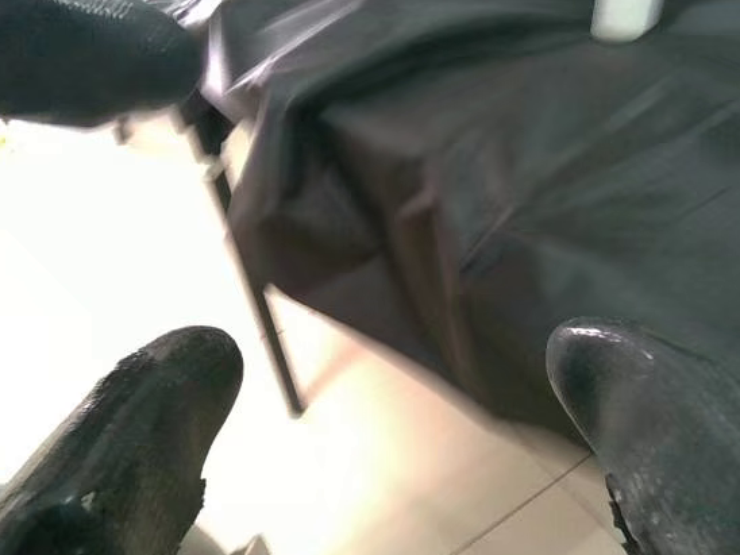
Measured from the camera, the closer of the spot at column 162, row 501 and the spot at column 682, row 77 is the spot at column 162, row 501.
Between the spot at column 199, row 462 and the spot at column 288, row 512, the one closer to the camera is the spot at column 199, row 462.
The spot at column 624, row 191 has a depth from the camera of 16.5 cm.
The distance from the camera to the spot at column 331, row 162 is 23.7 cm.
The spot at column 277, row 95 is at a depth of 25.0 cm.
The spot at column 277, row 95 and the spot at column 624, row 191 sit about 15.6 cm from each other.
